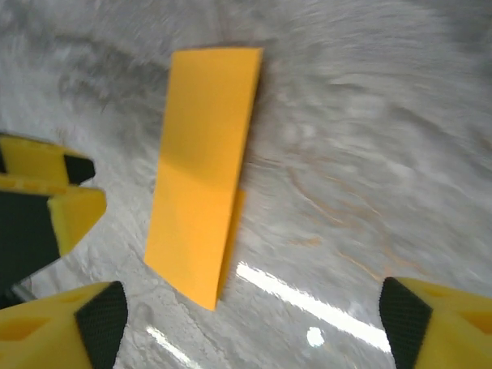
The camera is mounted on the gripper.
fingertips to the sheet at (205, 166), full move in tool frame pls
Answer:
Left 1.4 in, down 1.0 in, forward 6.0 in.
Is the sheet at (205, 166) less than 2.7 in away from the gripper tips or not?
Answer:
No.
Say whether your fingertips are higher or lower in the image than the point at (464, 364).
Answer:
Higher.
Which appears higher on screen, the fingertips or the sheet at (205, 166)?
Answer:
The sheet at (205, 166).
